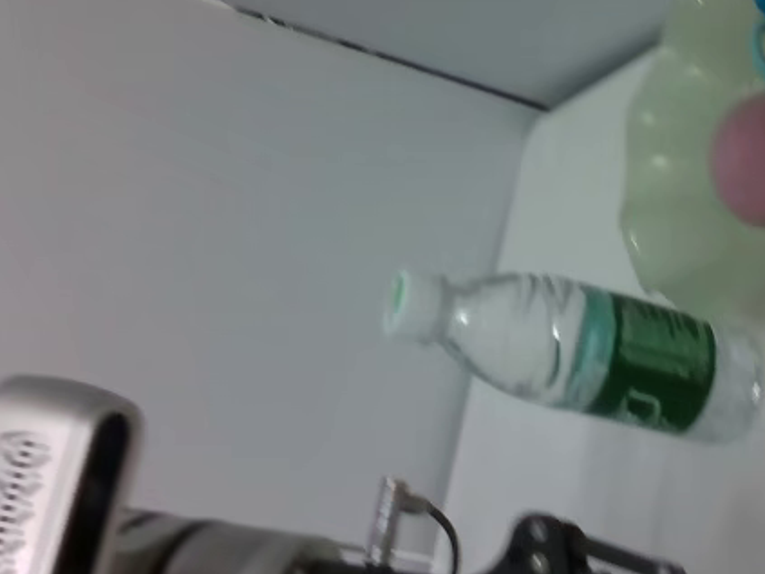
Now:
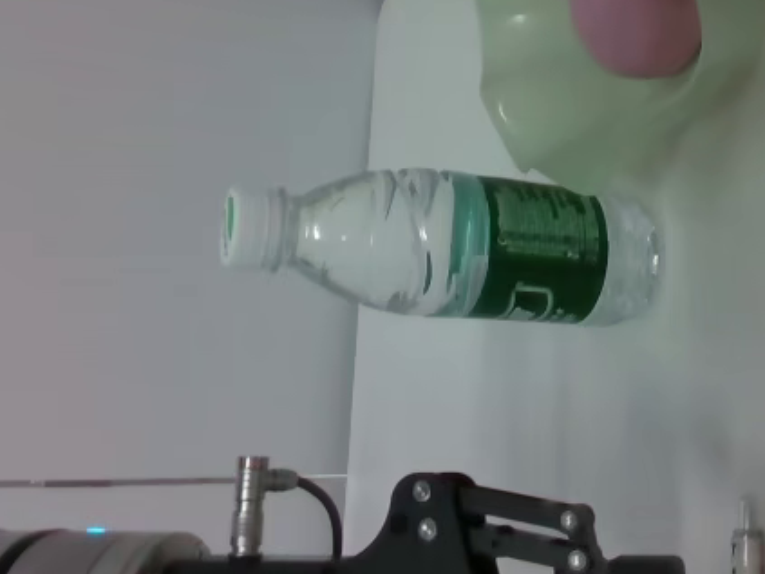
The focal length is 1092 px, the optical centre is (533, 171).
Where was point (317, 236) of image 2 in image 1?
[464, 321]
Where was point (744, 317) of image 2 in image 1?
out of view
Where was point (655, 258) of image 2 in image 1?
[757, 388]
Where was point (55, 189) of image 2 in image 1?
[219, 251]
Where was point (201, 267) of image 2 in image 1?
[330, 342]
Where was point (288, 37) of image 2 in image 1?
[441, 147]
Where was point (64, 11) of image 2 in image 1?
[256, 98]
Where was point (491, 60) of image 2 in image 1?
[630, 193]
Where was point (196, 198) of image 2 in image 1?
[337, 278]
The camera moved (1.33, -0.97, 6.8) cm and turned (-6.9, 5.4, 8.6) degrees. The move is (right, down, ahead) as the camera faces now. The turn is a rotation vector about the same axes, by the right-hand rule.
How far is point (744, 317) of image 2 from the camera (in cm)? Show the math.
Match in image 1: out of view, so can't triangulate
Estimated depth ~ 41.0 cm
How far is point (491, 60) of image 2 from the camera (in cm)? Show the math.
Match in image 1: (630, 193)
Lens distortion: small
Without the rotation = (630, 193) rotated by (6.9, -5.4, -8.6) degrees = (520, 55)
Parallax in x = 520 - 491 = 29 px
Pixels from centre = 520 - 533 = -13 px
Depth = (focal length * move right - pixels from centre * move ahead) / parallax = (1092 * 1.33 - (-13) * 6.8) / 29 = (1452.36 - (-88.4)) / 29 = 1540.76 / 29 = 53.1 cm
